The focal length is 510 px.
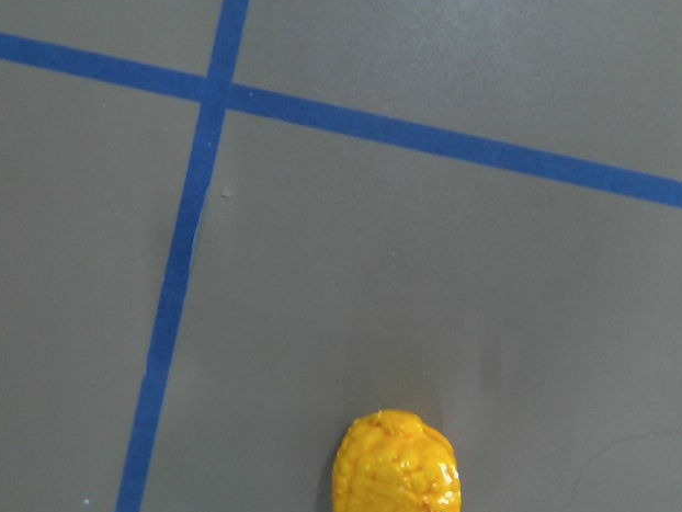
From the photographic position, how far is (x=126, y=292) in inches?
7.85

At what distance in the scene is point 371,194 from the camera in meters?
0.196

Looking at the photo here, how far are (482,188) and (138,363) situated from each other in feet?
0.498

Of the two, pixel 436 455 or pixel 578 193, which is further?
pixel 578 193

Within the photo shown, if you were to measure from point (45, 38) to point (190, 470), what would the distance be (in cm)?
17.8

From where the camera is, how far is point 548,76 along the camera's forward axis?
0.191 meters

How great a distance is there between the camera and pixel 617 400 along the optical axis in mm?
200

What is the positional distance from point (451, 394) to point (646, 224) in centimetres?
10.0

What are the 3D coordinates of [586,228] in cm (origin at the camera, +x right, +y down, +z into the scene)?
(9.5, -1.1, 19.5)

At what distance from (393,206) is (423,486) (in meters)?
0.099

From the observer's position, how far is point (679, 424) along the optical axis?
0.200 metres

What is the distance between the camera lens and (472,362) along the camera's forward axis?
19.9 centimetres

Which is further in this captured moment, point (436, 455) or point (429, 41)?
point (429, 41)

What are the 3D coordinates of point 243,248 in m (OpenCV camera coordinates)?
(-0.038, -0.003, 0.198)

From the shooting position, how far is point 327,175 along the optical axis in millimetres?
195

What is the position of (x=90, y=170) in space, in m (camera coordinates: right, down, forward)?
(-0.097, -0.033, 0.196)

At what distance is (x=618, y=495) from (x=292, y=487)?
5.17 inches

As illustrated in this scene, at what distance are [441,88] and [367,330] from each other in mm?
98

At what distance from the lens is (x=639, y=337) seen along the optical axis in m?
0.198

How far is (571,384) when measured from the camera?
0.654 ft

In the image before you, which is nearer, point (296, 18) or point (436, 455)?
point (436, 455)
